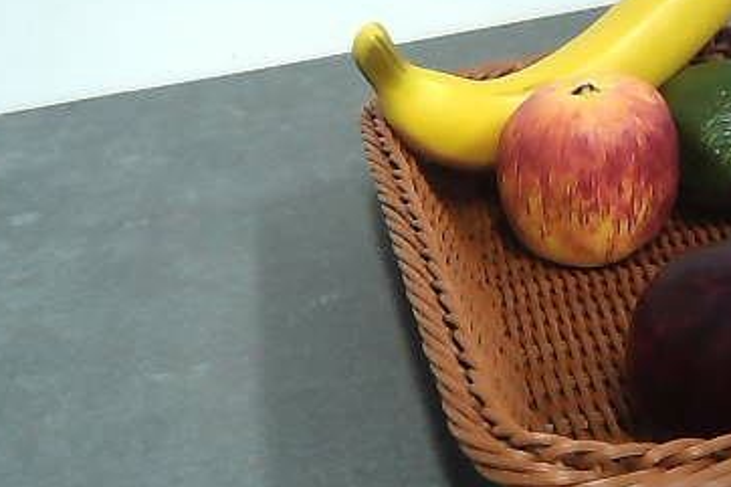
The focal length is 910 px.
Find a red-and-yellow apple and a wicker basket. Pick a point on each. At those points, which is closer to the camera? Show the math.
Red-and-yellow apple: pixel (588, 168), depth ≈ 34.0 cm
Wicker basket: pixel (701, 479), depth ≈ 20.4 cm
Depths: 20.4 < 34.0
Closer: wicker basket
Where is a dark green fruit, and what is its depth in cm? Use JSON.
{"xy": [729, 132], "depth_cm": 36.0}
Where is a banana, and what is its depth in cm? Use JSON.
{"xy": [600, 35], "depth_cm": 40.6}
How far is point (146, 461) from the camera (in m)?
0.335
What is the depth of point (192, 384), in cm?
37.1
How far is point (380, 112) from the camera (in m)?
0.414
